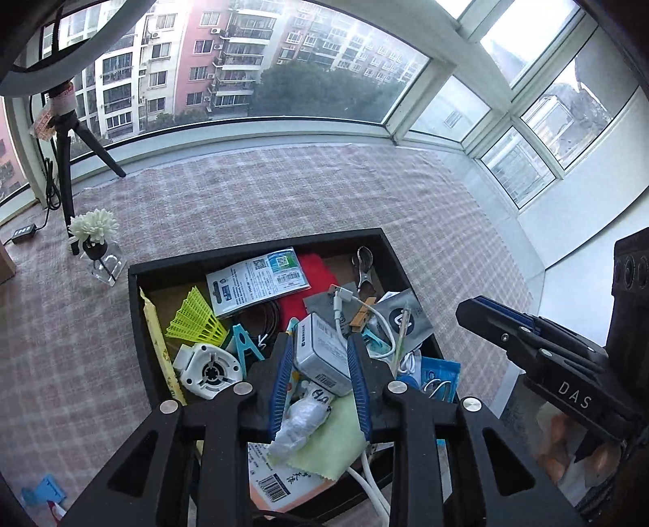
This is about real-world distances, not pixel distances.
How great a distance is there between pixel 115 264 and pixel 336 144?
0.518 meters

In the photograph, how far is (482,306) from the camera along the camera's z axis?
128 mm

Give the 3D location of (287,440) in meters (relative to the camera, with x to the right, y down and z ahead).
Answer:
(-0.026, 0.133, 0.167)

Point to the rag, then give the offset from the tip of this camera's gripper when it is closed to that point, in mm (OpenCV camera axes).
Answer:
(314, 276), offset (-6, -34, 169)

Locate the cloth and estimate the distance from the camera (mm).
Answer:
(284, 195), 397 mm

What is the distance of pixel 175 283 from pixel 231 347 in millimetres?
103

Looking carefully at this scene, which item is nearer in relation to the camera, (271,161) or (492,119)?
(271,161)

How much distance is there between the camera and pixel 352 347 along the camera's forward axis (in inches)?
4.37

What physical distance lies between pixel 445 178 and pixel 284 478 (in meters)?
0.871

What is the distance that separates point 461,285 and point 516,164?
3.401 feet

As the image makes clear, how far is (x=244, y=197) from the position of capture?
0.365 meters

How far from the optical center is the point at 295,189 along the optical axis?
413mm

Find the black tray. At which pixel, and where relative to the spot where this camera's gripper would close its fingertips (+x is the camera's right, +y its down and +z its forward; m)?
[260, 248], offset (-0.069, -0.065, 0.148)

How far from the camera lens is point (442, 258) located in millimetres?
491

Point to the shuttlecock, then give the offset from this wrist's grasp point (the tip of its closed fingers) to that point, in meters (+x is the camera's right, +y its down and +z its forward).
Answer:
[195,318], offset (-0.120, 0.007, 0.085)

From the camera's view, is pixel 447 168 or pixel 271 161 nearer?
pixel 271 161

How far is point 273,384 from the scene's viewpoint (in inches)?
3.32

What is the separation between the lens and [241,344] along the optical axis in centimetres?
23.2

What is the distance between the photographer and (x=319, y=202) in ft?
1.378

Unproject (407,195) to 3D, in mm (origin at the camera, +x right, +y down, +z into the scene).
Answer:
(207, -190, 548)

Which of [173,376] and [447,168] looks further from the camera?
[447,168]
